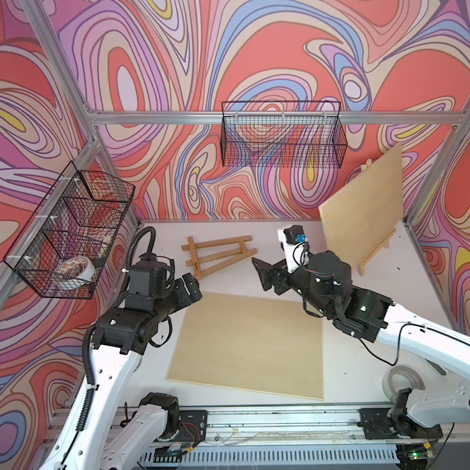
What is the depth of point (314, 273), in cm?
47.7
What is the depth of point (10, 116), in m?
0.645
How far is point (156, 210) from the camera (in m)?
1.224
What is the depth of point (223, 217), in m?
1.258
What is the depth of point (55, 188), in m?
0.776
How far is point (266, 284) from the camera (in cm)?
59.2
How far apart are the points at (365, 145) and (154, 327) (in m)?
0.903
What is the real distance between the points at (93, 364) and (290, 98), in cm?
86.2
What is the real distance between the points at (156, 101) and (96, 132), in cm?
22.4
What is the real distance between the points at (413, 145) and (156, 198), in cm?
98.6
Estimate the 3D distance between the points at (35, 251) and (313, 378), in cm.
78.3
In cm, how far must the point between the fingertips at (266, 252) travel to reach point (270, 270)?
9.9
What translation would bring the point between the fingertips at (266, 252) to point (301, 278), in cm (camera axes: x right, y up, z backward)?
6.5, -5.0, 10.4
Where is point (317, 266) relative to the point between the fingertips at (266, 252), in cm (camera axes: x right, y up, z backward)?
8.0, -2.1, 18.3
